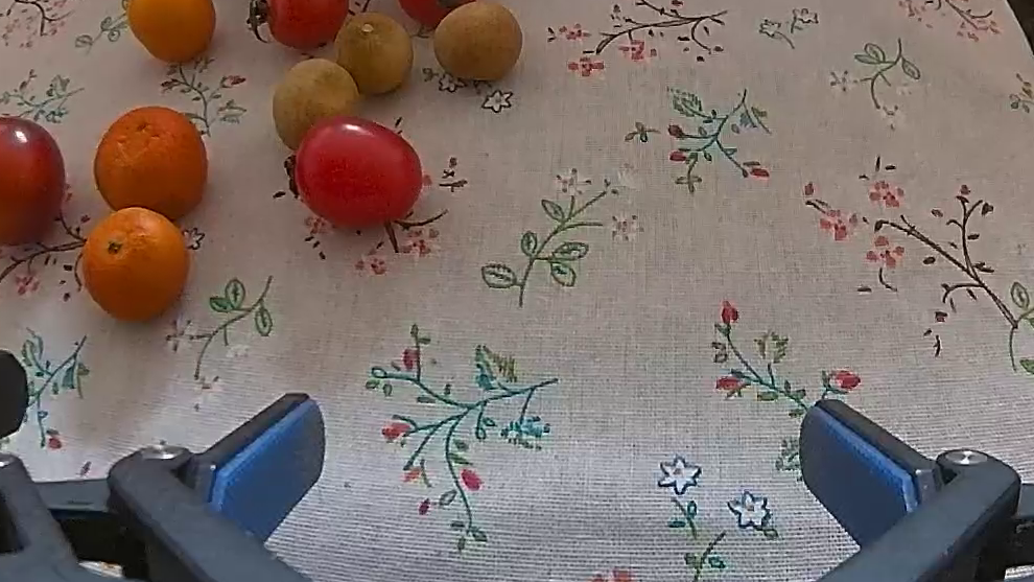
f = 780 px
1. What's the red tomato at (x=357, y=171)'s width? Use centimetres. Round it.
4 centimetres or so.
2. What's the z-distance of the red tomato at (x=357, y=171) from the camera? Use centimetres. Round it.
The depth is 20 centimetres.
